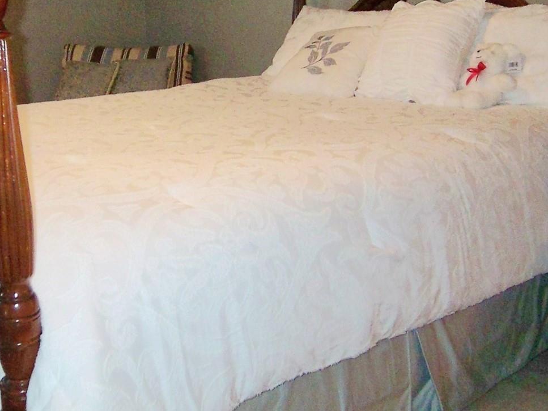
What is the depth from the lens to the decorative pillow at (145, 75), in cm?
428.1
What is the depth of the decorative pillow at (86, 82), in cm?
428.9
